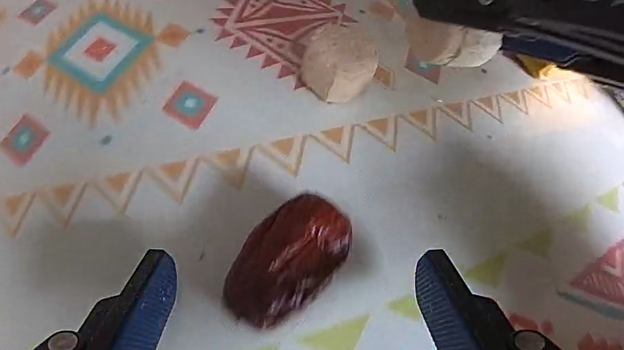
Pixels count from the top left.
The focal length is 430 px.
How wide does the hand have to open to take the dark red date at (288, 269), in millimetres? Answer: 25 millimetres.
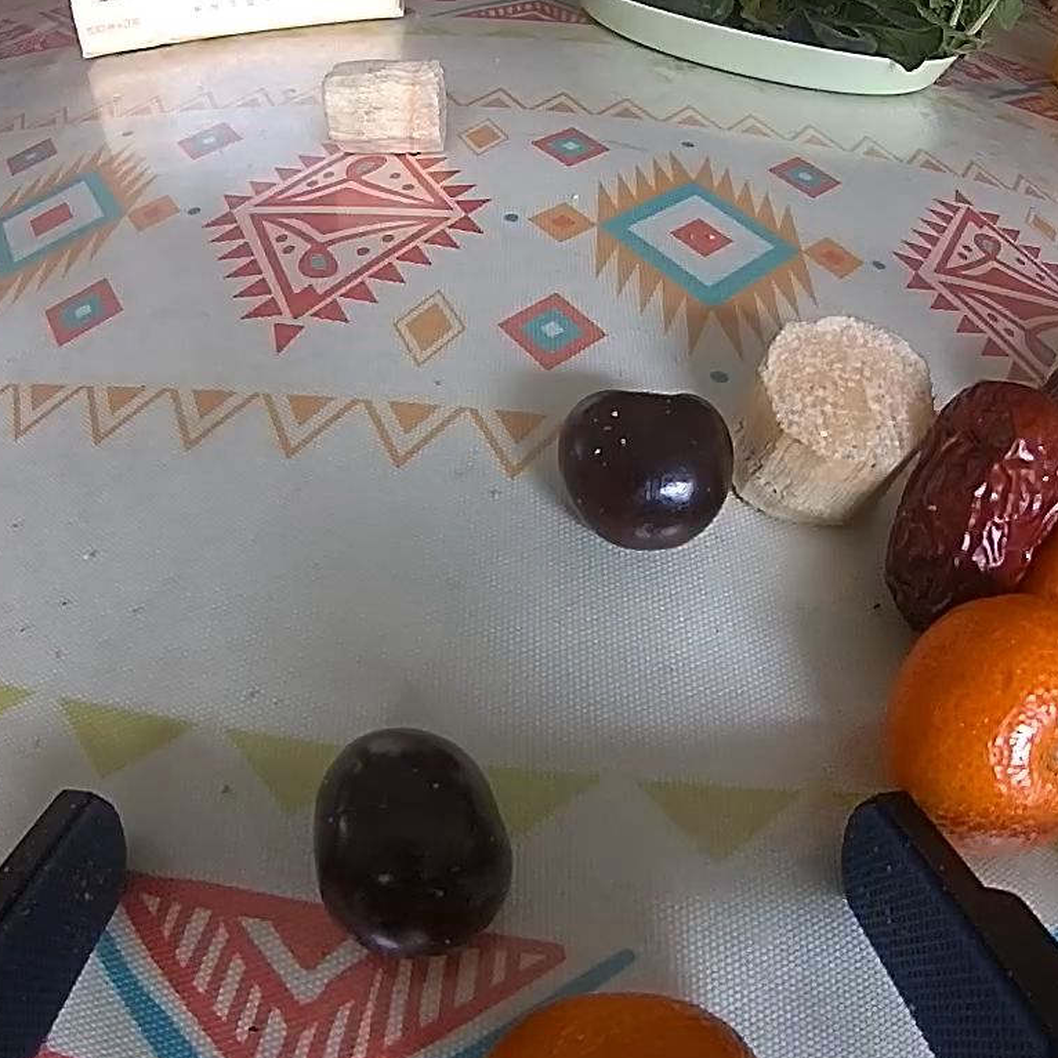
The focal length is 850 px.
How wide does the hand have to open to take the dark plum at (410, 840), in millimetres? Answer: 23 millimetres.
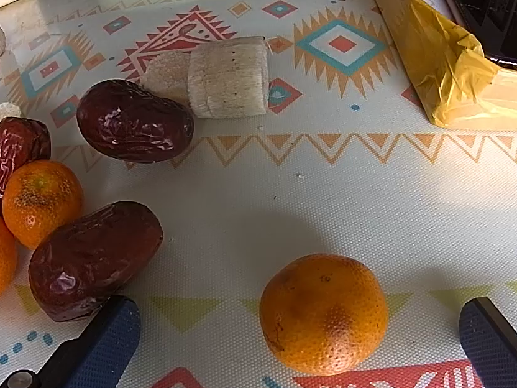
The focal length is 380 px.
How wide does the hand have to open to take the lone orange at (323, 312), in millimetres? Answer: 33 millimetres.
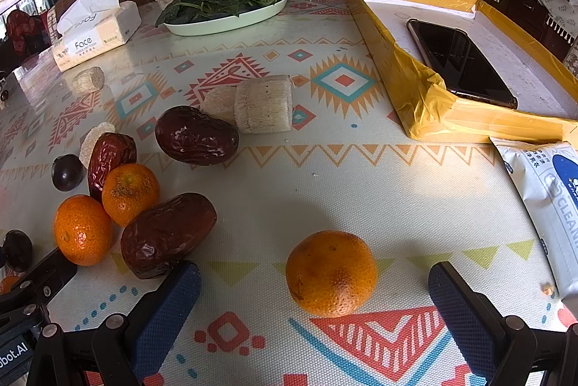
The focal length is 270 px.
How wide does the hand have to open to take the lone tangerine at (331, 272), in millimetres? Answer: 33 millimetres.
